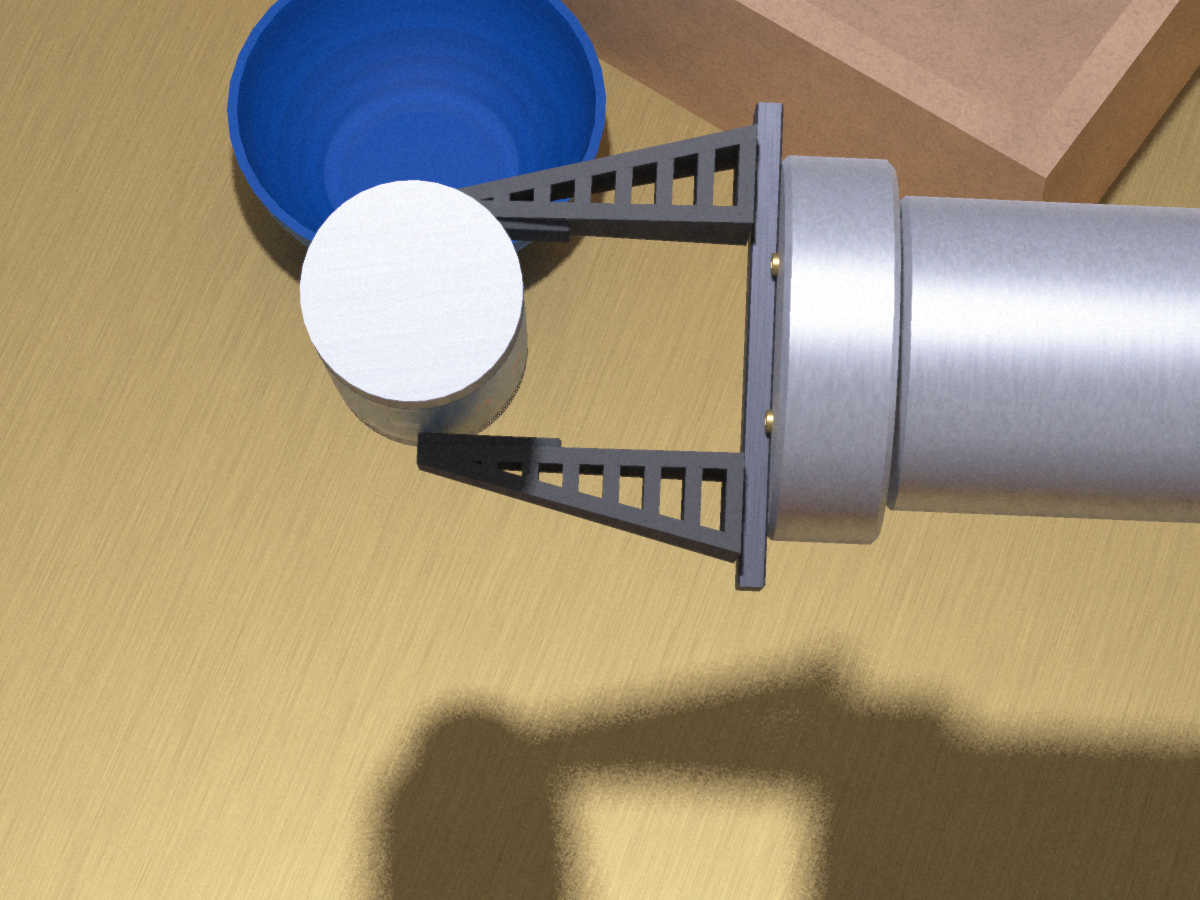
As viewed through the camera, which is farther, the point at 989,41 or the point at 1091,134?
the point at 989,41

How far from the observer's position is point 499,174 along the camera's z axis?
1.238 metres

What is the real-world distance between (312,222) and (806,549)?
0.601 feet

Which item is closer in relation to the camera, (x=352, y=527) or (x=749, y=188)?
(x=749, y=188)

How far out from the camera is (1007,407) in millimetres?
832

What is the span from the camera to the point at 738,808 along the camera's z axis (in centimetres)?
114.5

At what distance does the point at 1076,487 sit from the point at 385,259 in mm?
159

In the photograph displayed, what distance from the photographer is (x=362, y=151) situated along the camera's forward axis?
1.242m

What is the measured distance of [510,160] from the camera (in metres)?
1.240

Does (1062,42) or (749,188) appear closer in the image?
(749,188)

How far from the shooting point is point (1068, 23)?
1.266 meters

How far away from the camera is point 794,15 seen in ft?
3.875

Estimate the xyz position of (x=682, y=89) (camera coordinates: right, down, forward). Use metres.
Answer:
(0.026, -0.113, 1.246)

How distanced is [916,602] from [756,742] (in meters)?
0.066

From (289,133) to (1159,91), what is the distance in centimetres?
27.0

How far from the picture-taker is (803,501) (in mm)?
838

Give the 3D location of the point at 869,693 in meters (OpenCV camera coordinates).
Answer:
(0.079, 0.071, 1.162)

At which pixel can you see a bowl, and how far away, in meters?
(408,99), 1.251 meters
